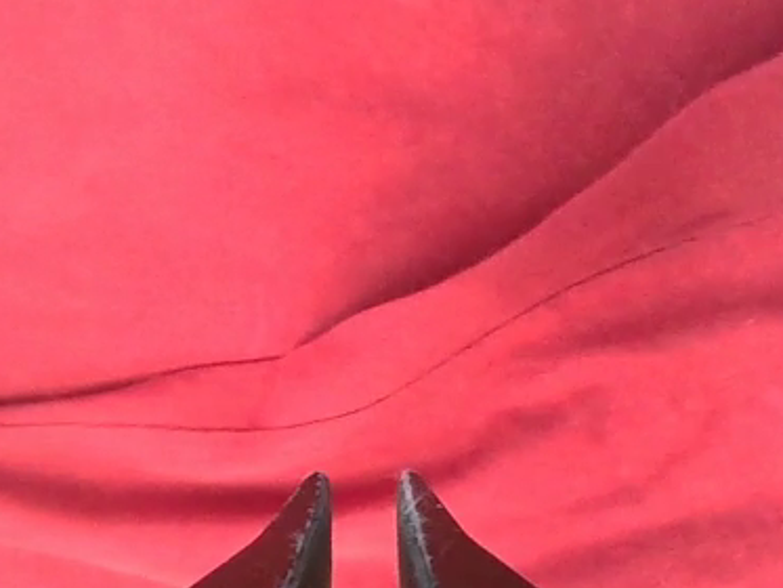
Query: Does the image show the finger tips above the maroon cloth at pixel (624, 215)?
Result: No
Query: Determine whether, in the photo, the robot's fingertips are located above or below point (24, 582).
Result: Above
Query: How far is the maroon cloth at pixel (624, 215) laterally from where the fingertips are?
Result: Right 6.0 centimeters
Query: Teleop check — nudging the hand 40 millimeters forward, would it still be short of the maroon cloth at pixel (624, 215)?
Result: Yes
